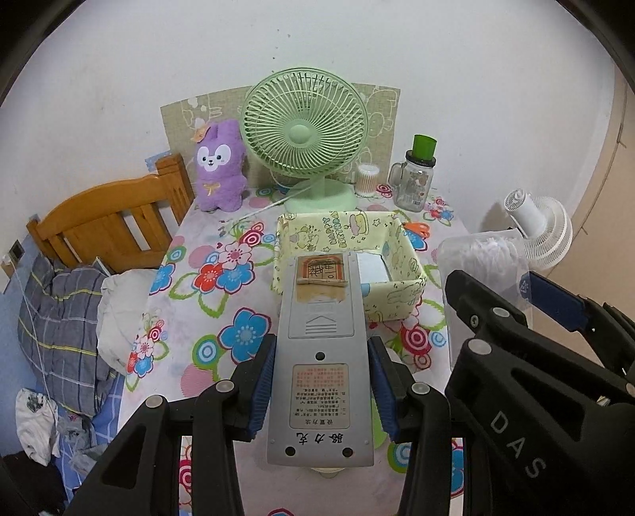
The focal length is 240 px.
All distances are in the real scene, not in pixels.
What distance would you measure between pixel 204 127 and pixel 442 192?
0.710m

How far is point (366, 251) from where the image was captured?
0.436 meters

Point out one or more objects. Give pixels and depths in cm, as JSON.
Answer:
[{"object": "yellow storage box", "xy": [391, 234], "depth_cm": 39.1}, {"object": "grey remote control", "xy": [320, 357], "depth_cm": 10.7}]

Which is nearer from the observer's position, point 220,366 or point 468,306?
point 468,306

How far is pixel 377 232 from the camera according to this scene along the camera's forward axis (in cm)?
41.1

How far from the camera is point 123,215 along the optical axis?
601 millimetres

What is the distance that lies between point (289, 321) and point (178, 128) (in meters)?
0.629

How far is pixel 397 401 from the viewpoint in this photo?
69 mm

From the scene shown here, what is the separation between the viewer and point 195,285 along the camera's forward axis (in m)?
0.407

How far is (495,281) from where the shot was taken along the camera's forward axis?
11.8 centimetres

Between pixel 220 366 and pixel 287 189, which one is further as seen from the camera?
pixel 287 189

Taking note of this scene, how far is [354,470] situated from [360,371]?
234mm

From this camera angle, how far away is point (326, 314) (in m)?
0.119

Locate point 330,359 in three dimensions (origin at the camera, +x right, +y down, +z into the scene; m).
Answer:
(0.004, 0.036, 0.104)

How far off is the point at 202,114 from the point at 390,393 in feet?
2.142

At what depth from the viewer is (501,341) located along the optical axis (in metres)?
0.062

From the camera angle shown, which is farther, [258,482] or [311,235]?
[311,235]

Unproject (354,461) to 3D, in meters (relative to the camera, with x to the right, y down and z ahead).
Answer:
(0.013, 0.072, 0.075)
